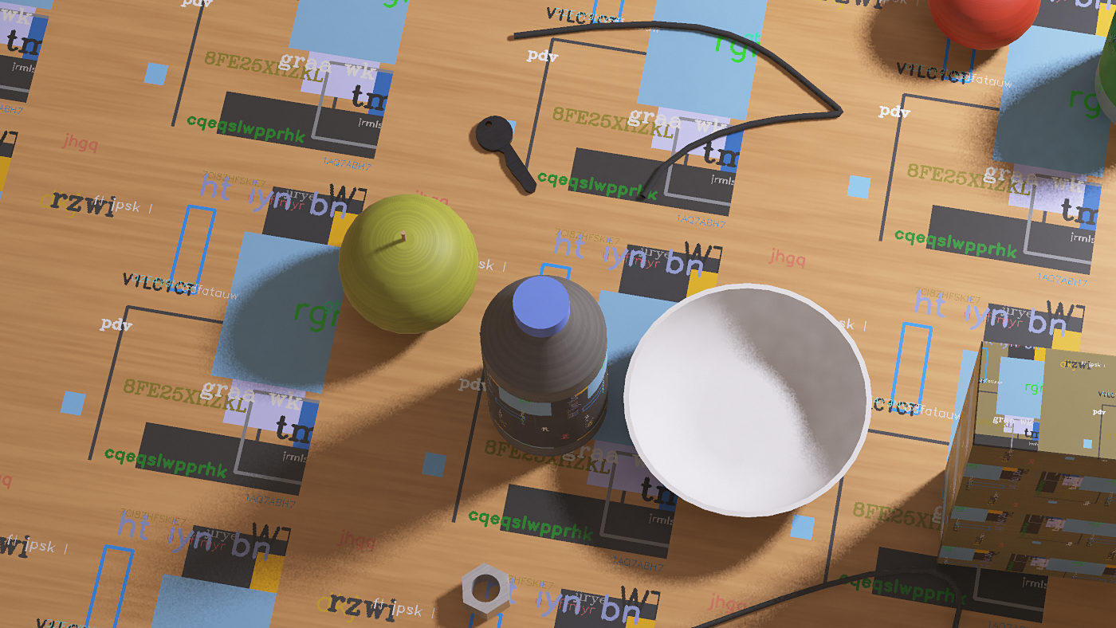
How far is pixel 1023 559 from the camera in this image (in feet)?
5.91

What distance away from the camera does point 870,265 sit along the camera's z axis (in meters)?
1.89

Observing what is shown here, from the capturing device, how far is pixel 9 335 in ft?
6.19

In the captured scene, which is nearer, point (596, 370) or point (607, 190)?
point (596, 370)

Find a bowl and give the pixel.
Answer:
[748,400]

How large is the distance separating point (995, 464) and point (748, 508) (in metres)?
0.20

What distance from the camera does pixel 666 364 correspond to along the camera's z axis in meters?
1.86

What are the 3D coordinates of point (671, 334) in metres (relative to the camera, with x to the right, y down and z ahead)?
(0.064, 0.012, 1.852)

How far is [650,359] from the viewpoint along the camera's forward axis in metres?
1.85

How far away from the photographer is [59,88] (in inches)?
76.54

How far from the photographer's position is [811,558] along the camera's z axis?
1829mm

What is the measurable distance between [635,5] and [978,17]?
8.18 inches

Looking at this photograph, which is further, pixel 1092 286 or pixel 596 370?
pixel 1092 286

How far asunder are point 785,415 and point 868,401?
5.7cm

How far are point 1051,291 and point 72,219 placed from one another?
572 millimetres

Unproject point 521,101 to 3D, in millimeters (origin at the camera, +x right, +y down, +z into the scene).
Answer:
(-22, -126, 1934)

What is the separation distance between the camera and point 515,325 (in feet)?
5.71
